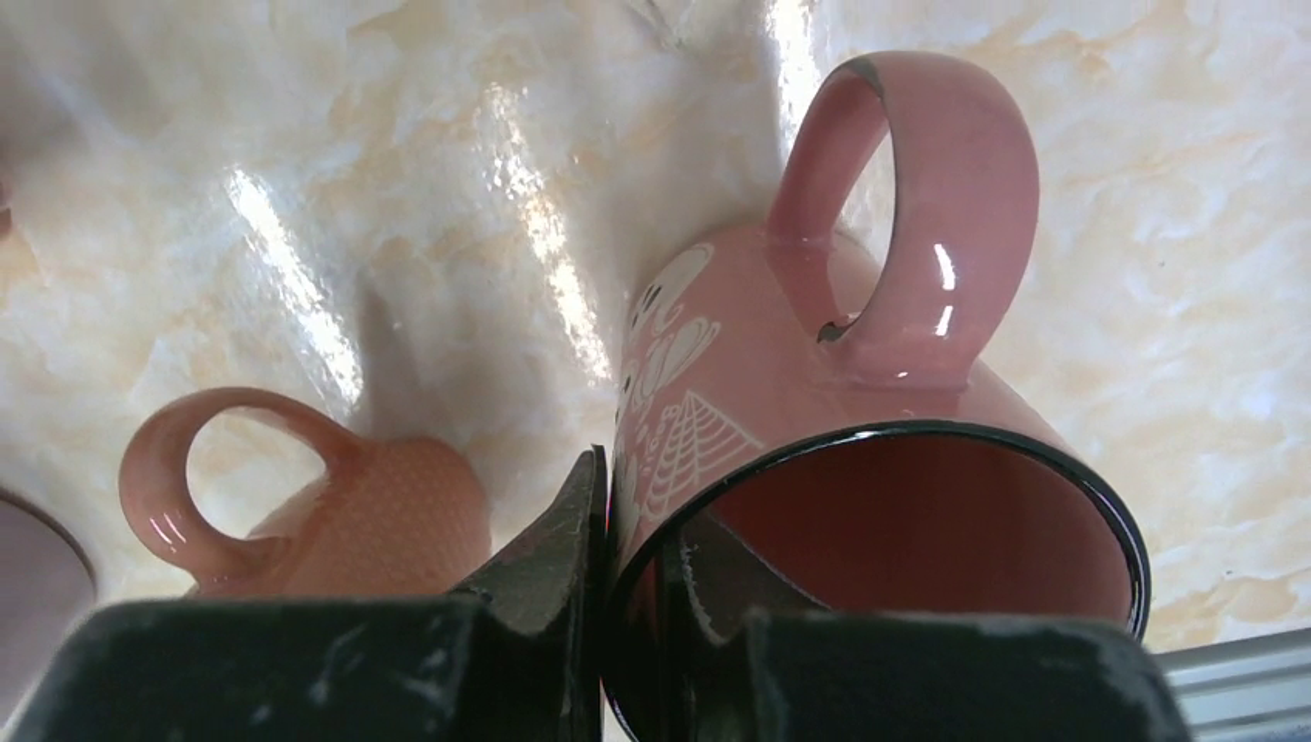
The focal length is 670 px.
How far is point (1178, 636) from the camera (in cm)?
27.8
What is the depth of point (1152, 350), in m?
0.215
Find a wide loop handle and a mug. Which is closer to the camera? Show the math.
Wide loop handle: pixel (922, 96), depth ≈ 8.8 cm
Mug: pixel (379, 532), depth ≈ 17.1 cm
Depths: 8.8 < 17.1
Closer: wide loop handle
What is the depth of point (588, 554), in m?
0.089
